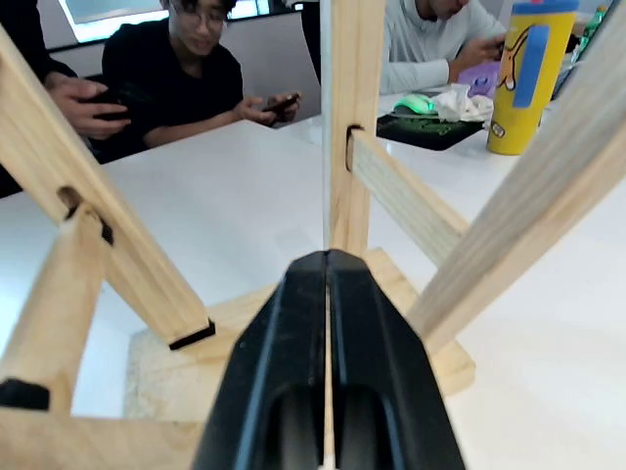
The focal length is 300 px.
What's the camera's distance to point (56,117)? 153 mm, roughly.
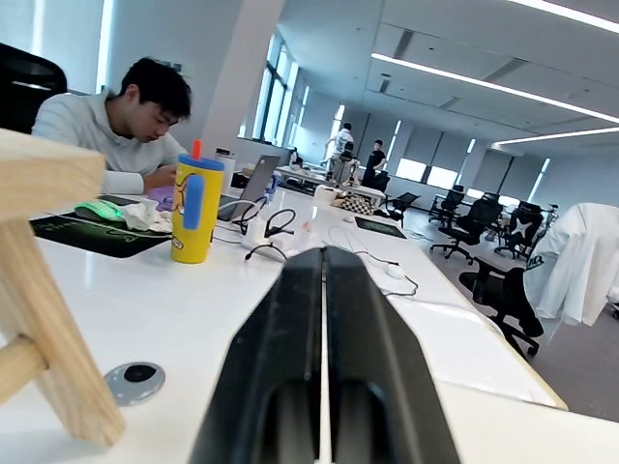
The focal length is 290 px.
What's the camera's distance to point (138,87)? 989 mm, roughly.
